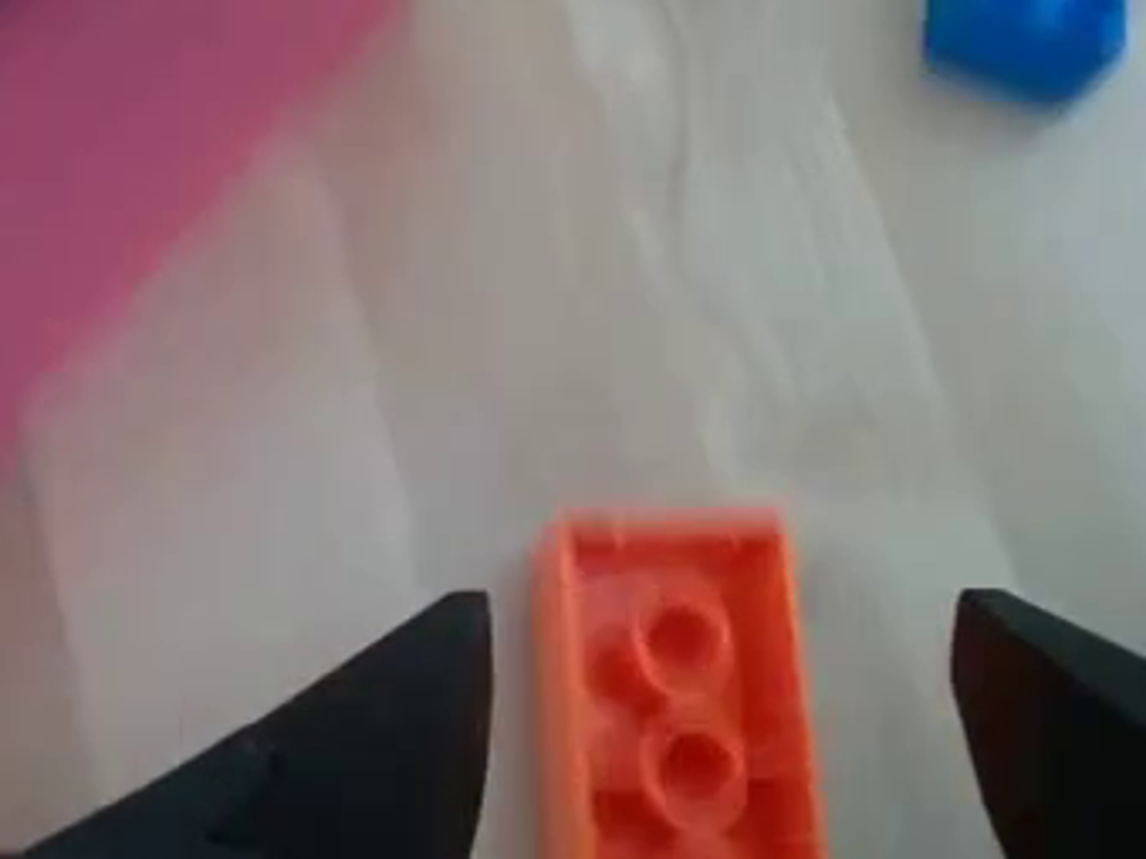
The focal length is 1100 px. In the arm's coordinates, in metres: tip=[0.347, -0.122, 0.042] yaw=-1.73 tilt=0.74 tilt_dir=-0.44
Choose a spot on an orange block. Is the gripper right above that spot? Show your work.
Orange block: at (691, 786)
Spot straight below the gripper: (634, 678)
Error right in the picture ≈ 0.008 m
Error up in the picture ≈ -0.013 m
Picture right, in the arm's axes = (cos(yaw), sin(yaw)) = (cos(-1.73), sin(-1.73)) = (-0.159, -0.987)
Picture up, in the arm's axes = (-sin(yaw), cos(yaw)) = (0.987, -0.159)
Move = error right · picture right + error up · picture up = 0.008 · (-0.159, -0.987) + (-0.013) · (0.987, -0.159) = (-0.014, -0.006) m
Target = tip + move = (0.347, -0.122) + (-0.014, -0.006) = (0.333, -0.128) m
Length of the move = √((-0.014)² + (-0.006)²) = 0.015 m
Lined up (within 0.02 m)? 0.015 < 0.02, so yes
